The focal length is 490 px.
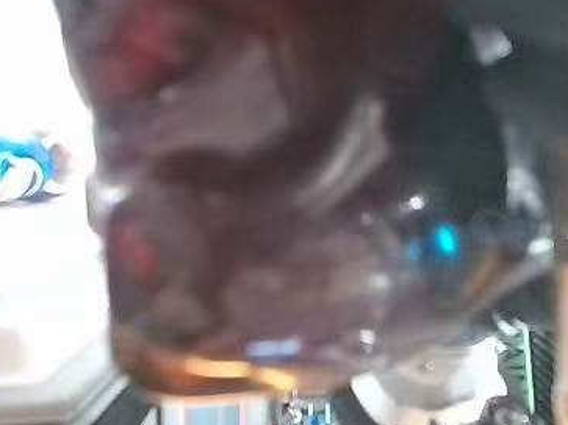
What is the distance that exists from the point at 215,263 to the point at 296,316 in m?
0.014

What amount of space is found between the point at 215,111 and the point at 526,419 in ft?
0.434

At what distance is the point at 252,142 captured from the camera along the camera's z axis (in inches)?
2.81

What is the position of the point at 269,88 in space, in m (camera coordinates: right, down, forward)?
(-0.002, -0.017, 0.070)

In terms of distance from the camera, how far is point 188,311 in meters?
0.074

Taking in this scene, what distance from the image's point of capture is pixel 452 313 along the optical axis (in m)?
0.082

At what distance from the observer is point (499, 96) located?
64mm

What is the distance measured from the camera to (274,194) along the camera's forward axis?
72 millimetres

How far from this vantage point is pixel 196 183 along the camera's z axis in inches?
2.90

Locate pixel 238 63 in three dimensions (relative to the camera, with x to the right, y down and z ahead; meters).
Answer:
(-0.006, -0.020, 0.070)

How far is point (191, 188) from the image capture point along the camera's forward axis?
7.4 centimetres

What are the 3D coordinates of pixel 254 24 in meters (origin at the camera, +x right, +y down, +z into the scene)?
(-0.004, -0.025, 0.069)

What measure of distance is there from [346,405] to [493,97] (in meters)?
0.129

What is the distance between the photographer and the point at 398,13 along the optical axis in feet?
0.229

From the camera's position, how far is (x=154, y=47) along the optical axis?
7.2 cm

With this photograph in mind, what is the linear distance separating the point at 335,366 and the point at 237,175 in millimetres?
33

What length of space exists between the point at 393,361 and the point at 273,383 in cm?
2.2
